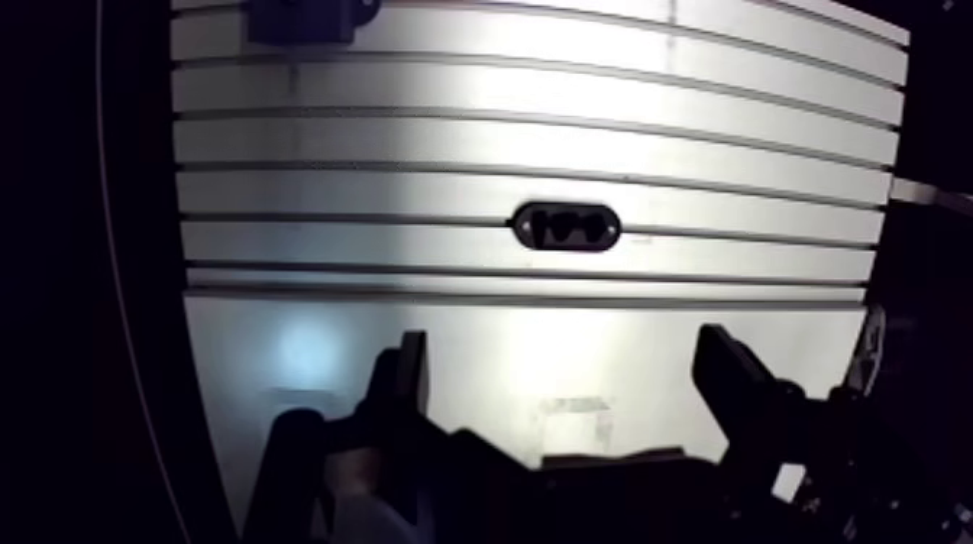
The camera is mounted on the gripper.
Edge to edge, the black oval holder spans 4.5 cm.
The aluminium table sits 48.8 cm from the camera.
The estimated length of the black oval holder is 10.8 cm.
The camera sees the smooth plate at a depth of 55.6 cm.
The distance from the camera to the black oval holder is 50.2 cm.
